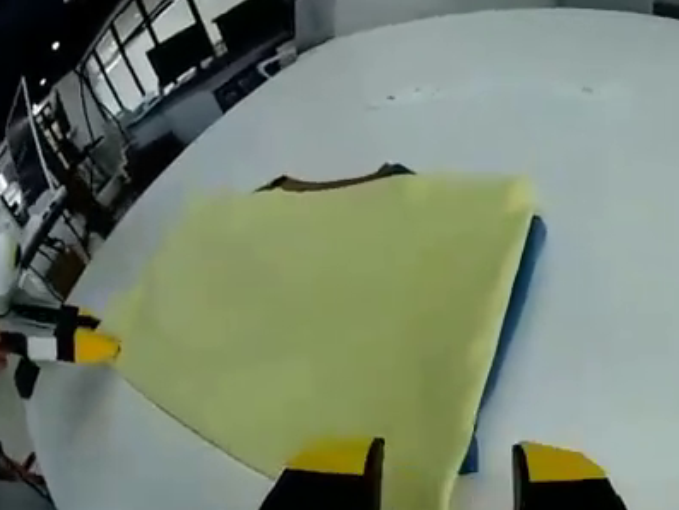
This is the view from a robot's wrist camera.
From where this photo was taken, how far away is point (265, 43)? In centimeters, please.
208.4 cm
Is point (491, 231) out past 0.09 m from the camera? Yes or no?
Yes
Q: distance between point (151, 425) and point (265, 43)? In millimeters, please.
2429 mm
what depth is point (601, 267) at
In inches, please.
6.2 in
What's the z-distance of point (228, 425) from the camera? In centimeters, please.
19.1 cm
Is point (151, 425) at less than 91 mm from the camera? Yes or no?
No
